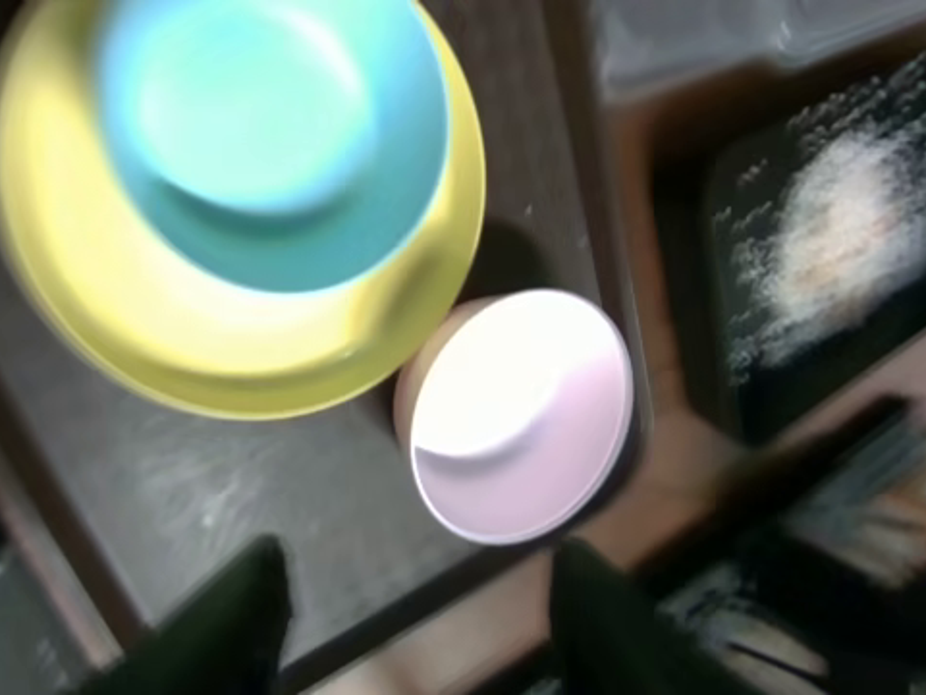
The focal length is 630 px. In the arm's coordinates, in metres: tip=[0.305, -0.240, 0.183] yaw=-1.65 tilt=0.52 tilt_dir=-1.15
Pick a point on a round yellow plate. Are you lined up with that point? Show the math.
Round yellow plate: pixel (238, 354)
Going straight down, the gripper lands at: (207, 341)
Offset right in the image ≈ 0.012 m
Offset up in the image ≈ -0.007 m
Image right, in the arm's axes = (cos(yaw), sin(yaw)) = (cos(-1.65), sin(-1.65)) = (-0.079, -0.997)
Image up, in the arm's axes = (-sin(yaw), cos(yaw)) = (0.997, -0.079)
Move = offset right · image right + offset up · image up = 0.012 · (-0.079, -0.997) + (-0.007) · (0.997, -0.079) = (-0.008, -0.011) m
New position = tip + move = (0.305, -0.240) + (-0.008, -0.011) = (0.297, -0.251) m
Length of the move = √((-0.008)² + (-0.011)²) = 0.014 m
Lined up (within 0.02 m)? 0.014 < 0.02, so yes
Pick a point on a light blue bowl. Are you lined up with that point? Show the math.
Light blue bowl: pixel (276, 126)
Going straight down, the gripper lands at: (207, 341)
Offset right in the image ≈ 0.030 m
Offset up in the image ≈ 0.086 m
Image right, in the arm's axes = (cos(yaw), sin(yaw)) = (cos(-1.65), sin(-1.65)) = (-0.079, -0.997)
Image up, in the arm's axes = (-sin(yaw), cos(yaw)) = (0.997, -0.079)
Move = offset right · image right + offset up · image up = 0.030 · (-0.079, -0.997) + 0.086 · (0.997, -0.079) = (0.083, -0.037) m
New position = tip + move = (0.305, -0.240) + (0.083, -0.037) = (0.388, -0.277) m
Length of the move = √(0.083² + (-0.037)²) = 0.091 m
Lined up (within 0.02 m)? 0.091 ≥ 0.02, so no
